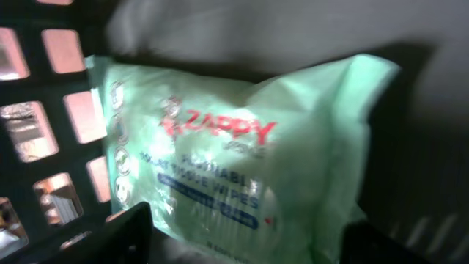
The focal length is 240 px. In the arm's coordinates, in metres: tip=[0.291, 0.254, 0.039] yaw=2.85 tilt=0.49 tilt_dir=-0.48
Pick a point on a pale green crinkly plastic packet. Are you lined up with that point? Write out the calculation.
Pale green crinkly plastic packet: at (238, 152)
Where the gripper would land: (233, 216)
Error right in the image ≈ 0.007 m
Error up in the image ≈ 0.033 m
Image right, in the arm's axes = (cos(yaw), sin(yaw)) = (cos(2.85), sin(2.85)) = (-0.958, 0.287)
Image up, in the arm's axes = (-sin(yaw), cos(yaw)) = (-0.287, -0.958)
Move = error right × image right + error up × image up = 0.007 × (-0.958, 0.287) + 0.033 × (-0.287, -0.958) = (-0.016, -0.030) m
Goal = tip + move = (0.291, 0.254) + (-0.016, -0.030) = (0.275, 0.224) m
Length of the move = √((-0.016)² + (-0.030)²) = 0.034 m
Lined up (within 0.02 m)? 0.034 ≥ 0.02, so no
